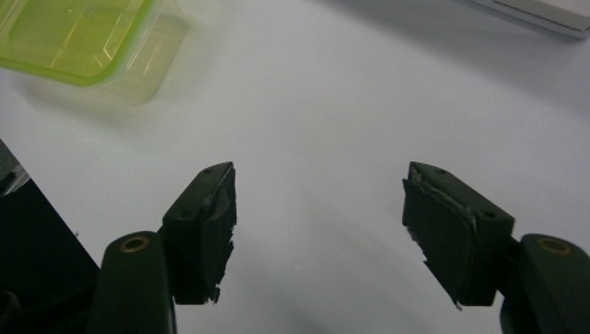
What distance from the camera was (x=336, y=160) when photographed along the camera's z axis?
0.19m

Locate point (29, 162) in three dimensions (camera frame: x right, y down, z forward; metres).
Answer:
(-0.217, -0.004, 0.246)

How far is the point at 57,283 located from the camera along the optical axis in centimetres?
21.0

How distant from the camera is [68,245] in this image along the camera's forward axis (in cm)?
21.5

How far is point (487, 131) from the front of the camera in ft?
0.57

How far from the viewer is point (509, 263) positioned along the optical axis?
0.07 metres

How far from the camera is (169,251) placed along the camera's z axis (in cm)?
7.0

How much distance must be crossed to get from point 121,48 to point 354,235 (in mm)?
190

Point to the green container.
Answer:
(77, 35)

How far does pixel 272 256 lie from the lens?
0.18m

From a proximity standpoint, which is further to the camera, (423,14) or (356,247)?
(423,14)

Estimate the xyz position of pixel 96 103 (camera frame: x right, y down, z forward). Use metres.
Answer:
(-0.164, -0.052, 0.249)

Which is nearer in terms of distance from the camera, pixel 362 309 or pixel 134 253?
pixel 134 253

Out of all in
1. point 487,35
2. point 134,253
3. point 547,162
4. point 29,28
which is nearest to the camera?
point 134,253

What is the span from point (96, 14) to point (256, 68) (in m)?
0.12

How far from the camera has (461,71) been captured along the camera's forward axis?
18.7 centimetres

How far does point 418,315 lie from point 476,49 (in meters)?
0.16

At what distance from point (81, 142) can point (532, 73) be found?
1.045ft
